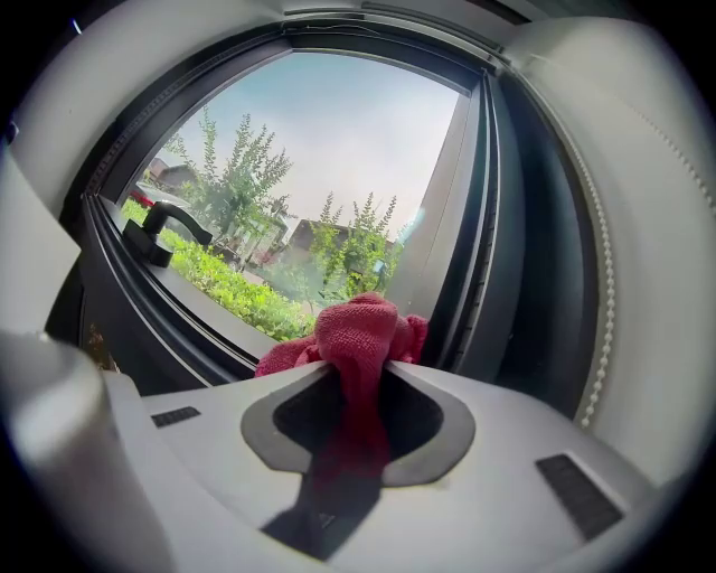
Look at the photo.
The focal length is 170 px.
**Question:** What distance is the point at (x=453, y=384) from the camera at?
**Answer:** 6.5 centimeters.

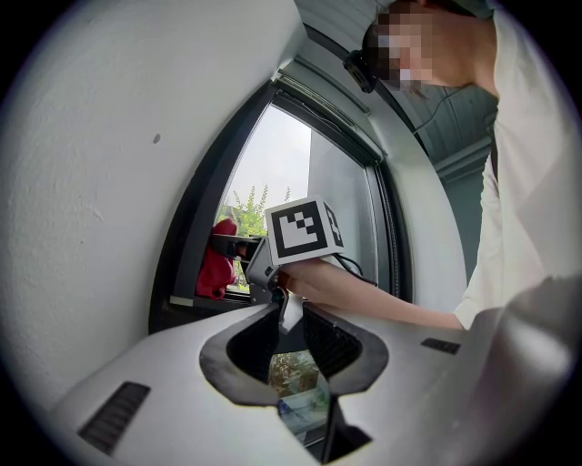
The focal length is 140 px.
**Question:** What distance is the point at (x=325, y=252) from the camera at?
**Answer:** 12.7 centimeters.

